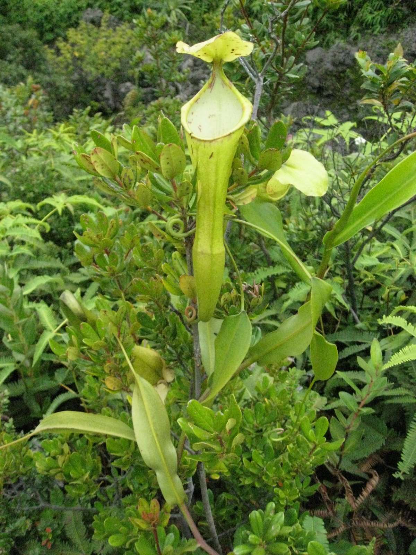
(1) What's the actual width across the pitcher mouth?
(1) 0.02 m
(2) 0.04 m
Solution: 2
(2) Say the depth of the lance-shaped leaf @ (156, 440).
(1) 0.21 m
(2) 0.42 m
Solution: 2
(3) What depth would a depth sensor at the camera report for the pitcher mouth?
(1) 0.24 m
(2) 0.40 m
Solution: 2
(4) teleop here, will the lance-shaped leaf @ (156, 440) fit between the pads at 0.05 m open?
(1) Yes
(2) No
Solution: 1
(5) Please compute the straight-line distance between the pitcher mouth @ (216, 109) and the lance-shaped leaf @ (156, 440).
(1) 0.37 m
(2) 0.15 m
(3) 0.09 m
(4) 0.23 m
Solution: 4
